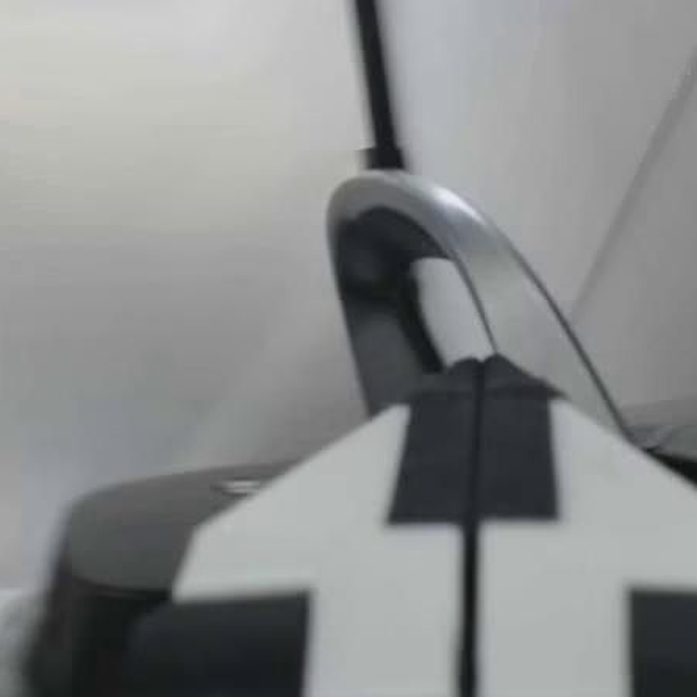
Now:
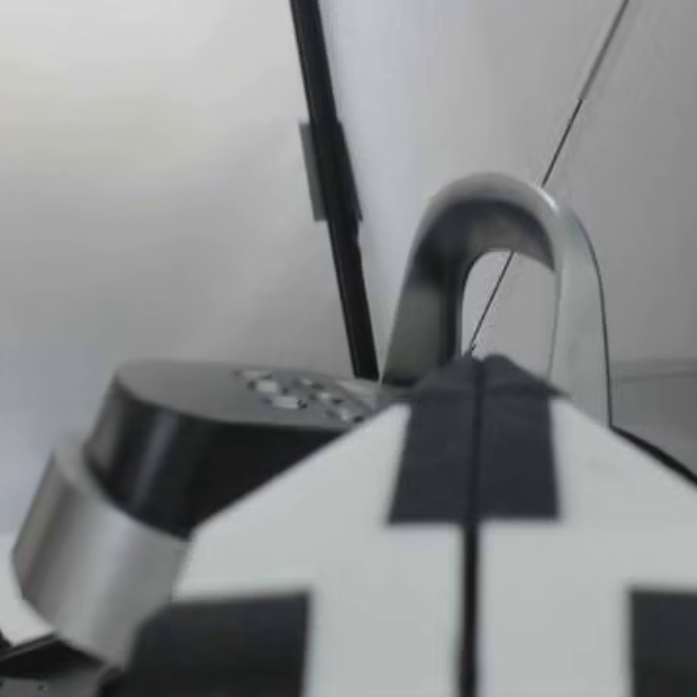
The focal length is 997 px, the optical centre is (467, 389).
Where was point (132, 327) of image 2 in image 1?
[167, 373]
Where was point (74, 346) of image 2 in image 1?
[106, 394]
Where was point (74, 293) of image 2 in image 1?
[106, 338]
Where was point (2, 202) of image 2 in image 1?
[31, 244]
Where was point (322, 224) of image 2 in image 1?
hidden
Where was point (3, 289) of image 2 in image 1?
[33, 336]
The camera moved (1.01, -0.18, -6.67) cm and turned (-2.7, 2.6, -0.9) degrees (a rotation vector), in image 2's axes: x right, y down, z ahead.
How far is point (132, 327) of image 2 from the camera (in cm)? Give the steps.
Same point in image 1: (167, 373)
Lens distortion: small
With the camera's turn undone = (167, 373) rotated by (2.7, -2.6, 0.9) degrees = (117, 320)
Shift in x = 117 − 132 = -15 px
Pixels from centre = 117 − 467 = -350 px
Depth = (focal length × move right − pixels from centre × move ahead) ÷ shift = (997 × 1.01 − (-350) × (-6.67)) ÷ (-15) = (1006.97 − 2334.5) ÷ (-15) = -1327.53 ÷ (-15) = 88.5 cm
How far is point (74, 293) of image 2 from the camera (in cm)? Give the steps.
Same point in image 1: (106, 338)
Lens distortion: small
With the camera's turn undone = (106, 338) rotated by (2.7, -2.6, 0.9) degrees = (54, 283)
Shift in x = 54 − 74 = -20 px
Pixels from centre = 54 − 467 = -413 px
Depth = (focal length × move right − pixels from centre × move ahead) ÷ shift = (997 × 1.01 − (-413) × (-6.67)) ÷ (-20) = (1006.97 − 2754.71) ÷ (-20) = -1747.74 ÷ (-20) = 87.4 cm
